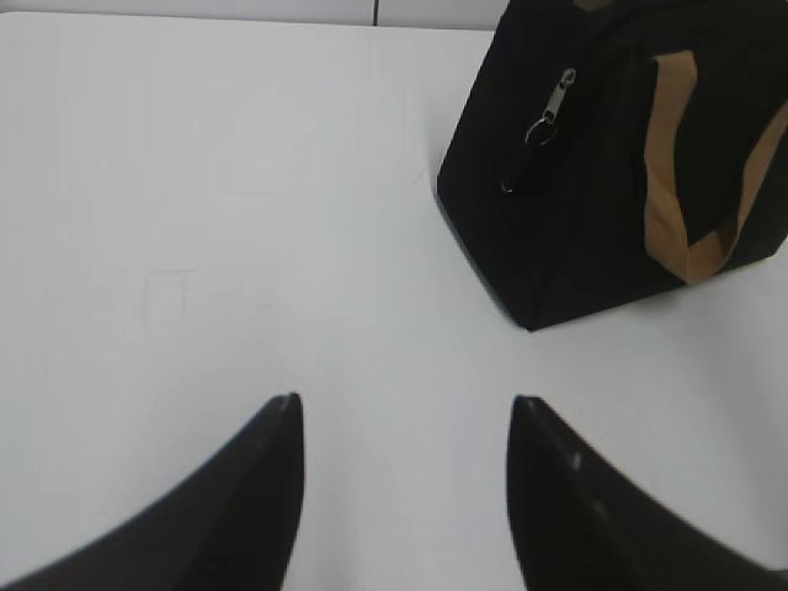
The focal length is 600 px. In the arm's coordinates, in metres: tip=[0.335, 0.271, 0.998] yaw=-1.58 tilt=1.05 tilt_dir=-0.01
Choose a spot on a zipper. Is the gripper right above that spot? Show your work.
Zipper: pixel (550, 113)
Spot straight below the gripper: below the image
Offset right in the image ~ 0.089 m
Offset up in the image ~ 0.256 m
Image right, in the arm's axes = (cos(yaw), sin(yaw)) = (cos(-1.58), sin(-1.58)) = (-0.009, -1.000)
Image up, in the arm's axes = (-sin(yaw), cos(yaw)) = (1.000, -0.009)
Move = offset right * image right + offset up * image up = 0.089 * (-0.009, -1.000) + 0.256 * (1.000, -0.009) = (0.255, -0.091) m
New position = tip + move = (0.335, 0.271) + (0.255, -0.091) = (0.590, 0.180) m
Length of the move = sqrt(0.255**2 + (-0.091)**2) = 0.271 m
Lined up (within 0.02 m)? 0.271 >= 0.02, so no
